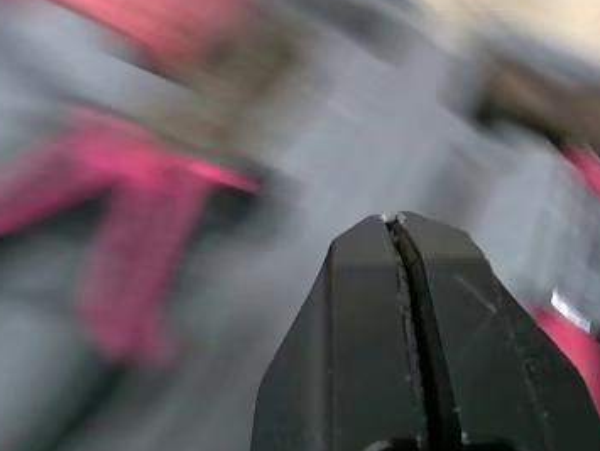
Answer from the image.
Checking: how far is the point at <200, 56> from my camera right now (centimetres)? 16.5
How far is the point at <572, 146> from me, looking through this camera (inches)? 6.4
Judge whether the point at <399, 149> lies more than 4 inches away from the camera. Yes.
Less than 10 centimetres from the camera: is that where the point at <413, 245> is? Yes.
